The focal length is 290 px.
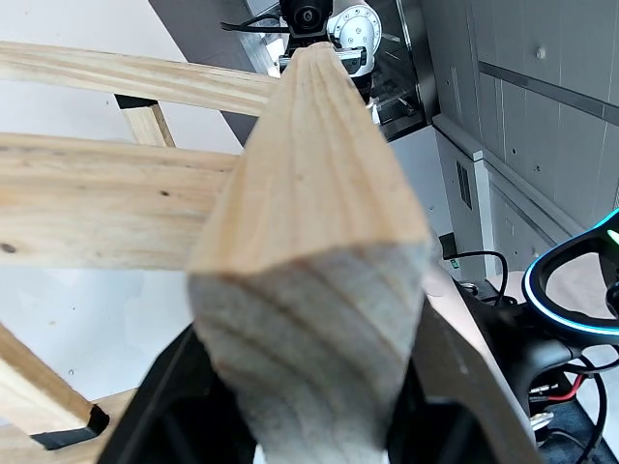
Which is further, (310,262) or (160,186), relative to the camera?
(160,186)

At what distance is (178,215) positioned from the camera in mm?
69

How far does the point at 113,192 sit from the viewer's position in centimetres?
6.7

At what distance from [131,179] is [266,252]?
0.142 ft

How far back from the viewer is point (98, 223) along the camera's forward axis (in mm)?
68

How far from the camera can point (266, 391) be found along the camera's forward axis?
0.193 ft

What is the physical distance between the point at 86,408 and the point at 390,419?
12.2 cm

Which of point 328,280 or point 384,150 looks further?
point 384,150

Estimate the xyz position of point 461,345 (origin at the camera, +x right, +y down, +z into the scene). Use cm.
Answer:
(3.0, 1.9, 6.1)

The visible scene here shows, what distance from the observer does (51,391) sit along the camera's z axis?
0.341ft

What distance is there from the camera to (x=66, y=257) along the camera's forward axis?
0.230 ft

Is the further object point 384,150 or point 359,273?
point 384,150

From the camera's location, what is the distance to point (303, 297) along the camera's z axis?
1.97 inches

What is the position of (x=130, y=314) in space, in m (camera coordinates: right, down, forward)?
(-0.197, 0.065, 0.311)

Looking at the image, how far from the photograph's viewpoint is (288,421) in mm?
62

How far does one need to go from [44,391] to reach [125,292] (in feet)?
0.782

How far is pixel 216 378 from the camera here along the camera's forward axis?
0.186 ft

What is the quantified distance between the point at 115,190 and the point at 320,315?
5.5 centimetres

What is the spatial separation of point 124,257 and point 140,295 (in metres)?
0.303

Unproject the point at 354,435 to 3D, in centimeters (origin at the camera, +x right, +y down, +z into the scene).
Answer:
(0.8, 3.9, 6.3)

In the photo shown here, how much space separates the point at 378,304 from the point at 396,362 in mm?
14
